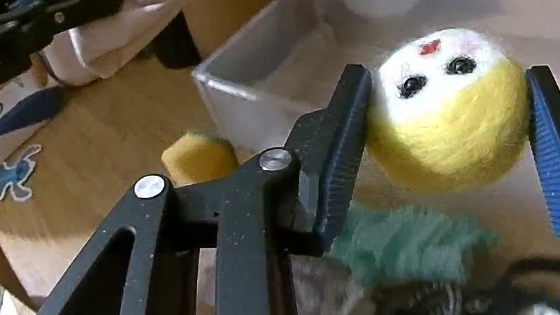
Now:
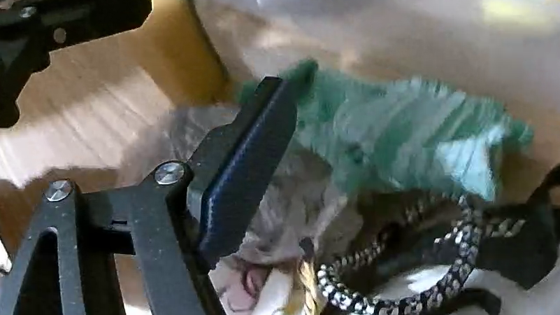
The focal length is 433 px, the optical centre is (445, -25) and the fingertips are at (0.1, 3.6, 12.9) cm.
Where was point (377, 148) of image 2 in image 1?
[384, 254]
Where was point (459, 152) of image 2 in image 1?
[443, 253]
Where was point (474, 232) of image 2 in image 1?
[456, 306]
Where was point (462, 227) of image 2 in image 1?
[447, 304]
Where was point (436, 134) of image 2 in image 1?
[426, 242]
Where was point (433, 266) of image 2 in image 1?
out of view
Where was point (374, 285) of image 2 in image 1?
out of view
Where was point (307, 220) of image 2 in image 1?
[336, 305]
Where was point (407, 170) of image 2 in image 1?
[406, 268]
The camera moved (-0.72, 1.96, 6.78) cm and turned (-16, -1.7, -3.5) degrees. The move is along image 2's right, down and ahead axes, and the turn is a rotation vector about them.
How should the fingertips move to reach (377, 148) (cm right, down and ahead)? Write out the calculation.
In image 1: (384, 254)
Lens distortion: too large to triangulate
Depth ≈ 13.1 cm
Right of the camera ≈ -2.2 cm
Down from the camera ≈ 5.6 cm
Offset = (right, down, depth) - fingertips = (-2.2, 5.6, 13.1) - (0.1, 3.6, 12.9) = (-2.3, 2.0, 0.2) cm
Would the fingertips close on that exact spot? no
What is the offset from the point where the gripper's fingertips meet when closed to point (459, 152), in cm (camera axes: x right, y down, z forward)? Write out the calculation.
In image 1: (443, 253)
Lens distortion: too large to triangulate
Depth ≈ 12.5 cm
Right of the camera ≈ 0.4 cm
Down from the camera ≈ 5.4 cm
Offset = (right, down, depth) - fingertips = (0.4, 5.4, 12.5) - (0.1, 3.6, 12.9) = (0.3, 1.8, -0.4) cm
Would the fingertips close on that exact spot? maybe
